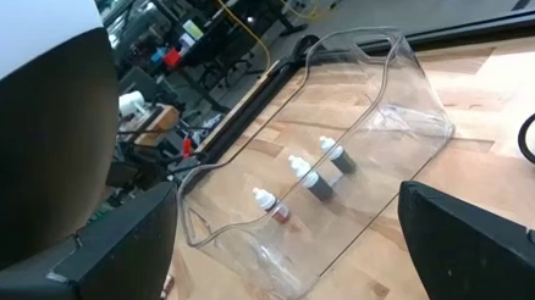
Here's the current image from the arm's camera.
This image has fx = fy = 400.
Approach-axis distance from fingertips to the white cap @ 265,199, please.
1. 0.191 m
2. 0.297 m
2.

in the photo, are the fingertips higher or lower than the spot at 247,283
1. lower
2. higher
2.

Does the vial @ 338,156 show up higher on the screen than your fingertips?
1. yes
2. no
1.

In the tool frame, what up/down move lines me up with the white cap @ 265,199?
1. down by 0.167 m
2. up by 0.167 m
1.

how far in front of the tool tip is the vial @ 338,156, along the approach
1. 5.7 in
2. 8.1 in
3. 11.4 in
3.

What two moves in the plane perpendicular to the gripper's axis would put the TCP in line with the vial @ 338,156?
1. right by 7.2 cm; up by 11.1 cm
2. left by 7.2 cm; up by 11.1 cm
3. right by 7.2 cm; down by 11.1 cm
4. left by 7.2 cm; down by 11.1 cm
3.

